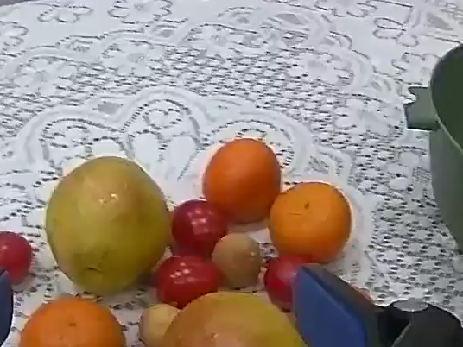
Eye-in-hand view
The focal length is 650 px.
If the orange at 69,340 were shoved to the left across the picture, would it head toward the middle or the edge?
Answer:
the edge
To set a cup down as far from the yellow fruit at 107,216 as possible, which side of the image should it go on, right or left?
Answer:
right
